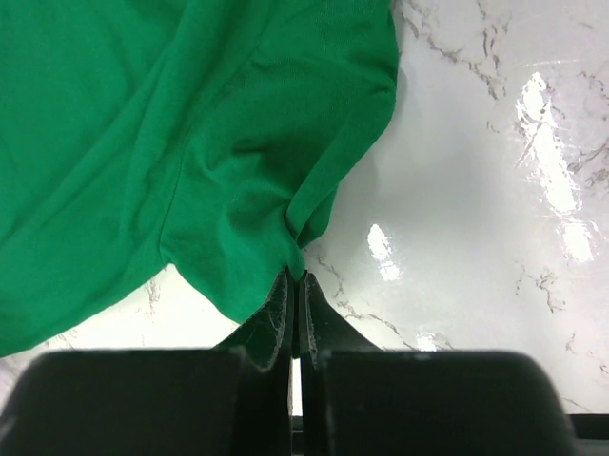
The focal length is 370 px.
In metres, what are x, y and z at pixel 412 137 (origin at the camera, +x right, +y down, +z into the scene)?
(0.043, -0.036, 0.146)

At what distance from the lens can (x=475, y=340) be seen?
0.567 ft

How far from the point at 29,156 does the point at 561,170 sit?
291 millimetres

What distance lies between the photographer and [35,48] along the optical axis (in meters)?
0.20

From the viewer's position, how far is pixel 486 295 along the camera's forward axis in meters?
0.16

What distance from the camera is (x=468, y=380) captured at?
32mm

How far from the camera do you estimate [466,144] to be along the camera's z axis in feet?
0.46

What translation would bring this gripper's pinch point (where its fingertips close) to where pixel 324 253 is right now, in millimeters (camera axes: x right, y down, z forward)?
(13, -9, 36)

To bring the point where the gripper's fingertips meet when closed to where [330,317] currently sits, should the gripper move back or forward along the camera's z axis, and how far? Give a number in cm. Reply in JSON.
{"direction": "back", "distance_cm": 5.2}

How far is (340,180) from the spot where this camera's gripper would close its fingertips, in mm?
45

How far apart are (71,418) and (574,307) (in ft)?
0.58

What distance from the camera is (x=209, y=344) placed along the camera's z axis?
0.839ft

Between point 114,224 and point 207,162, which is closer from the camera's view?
point 207,162

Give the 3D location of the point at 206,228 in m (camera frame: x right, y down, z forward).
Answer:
(-0.052, 0.000, 0.201)

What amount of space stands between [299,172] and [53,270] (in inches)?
8.92

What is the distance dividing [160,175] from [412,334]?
154mm

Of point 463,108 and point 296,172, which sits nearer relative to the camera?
point 463,108

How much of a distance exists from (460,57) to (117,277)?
0.785ft

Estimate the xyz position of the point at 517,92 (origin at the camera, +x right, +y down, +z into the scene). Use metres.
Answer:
(0.073, -0.047, 0.126)

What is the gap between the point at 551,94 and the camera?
122 millimetres

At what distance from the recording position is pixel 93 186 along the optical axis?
0.22 m

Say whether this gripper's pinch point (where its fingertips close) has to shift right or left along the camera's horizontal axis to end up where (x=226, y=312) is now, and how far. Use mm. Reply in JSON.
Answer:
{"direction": "left", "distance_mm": 42}

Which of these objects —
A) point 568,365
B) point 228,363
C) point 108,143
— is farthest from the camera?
point 108,143

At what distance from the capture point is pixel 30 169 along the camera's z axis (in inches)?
9.56

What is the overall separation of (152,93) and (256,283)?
0.10m

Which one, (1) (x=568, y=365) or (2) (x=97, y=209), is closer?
(1) (x=568, y=365)

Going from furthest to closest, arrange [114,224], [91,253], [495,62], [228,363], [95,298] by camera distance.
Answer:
[95,298] > [91,253] > [114,224] > [495,62] > [228,363]
